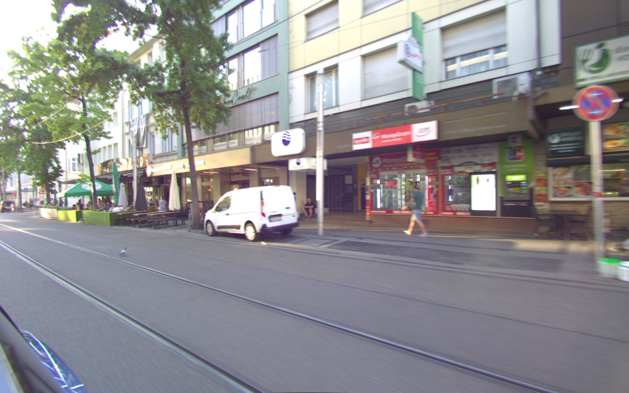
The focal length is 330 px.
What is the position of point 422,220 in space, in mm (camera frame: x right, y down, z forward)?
(3601, 775, 10438)

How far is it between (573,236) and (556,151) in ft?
8.34

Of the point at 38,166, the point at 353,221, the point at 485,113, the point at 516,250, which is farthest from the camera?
the point at 38,166

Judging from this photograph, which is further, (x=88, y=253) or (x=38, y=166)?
(x=38, y=166)

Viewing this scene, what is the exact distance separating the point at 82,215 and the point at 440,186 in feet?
78.2

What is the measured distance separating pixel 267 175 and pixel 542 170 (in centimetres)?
1276

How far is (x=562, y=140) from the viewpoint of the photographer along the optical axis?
31.2 ft

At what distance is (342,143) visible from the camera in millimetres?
12061

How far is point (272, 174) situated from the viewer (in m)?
18.3

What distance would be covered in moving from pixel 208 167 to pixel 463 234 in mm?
12995

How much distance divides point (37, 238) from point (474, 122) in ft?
55.4

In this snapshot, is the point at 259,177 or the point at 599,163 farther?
the point at 259,177

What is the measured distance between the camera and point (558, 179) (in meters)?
9.91

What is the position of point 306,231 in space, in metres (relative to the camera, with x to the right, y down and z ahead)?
(-0.11, 1.38, 12.98)

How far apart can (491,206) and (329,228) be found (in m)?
5.95

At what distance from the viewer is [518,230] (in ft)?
34.2

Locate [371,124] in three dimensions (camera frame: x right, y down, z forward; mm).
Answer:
(2146, -2377, 11262)

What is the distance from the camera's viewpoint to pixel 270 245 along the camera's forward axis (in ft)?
33.7

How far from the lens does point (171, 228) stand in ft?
53.2

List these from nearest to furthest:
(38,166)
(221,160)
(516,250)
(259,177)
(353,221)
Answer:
(516,250), (353,221), (221,160), (259,177), (38,166)

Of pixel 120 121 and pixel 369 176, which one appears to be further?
pixel 120 121

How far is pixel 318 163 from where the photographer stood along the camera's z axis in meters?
14.3

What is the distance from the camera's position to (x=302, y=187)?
1750cm
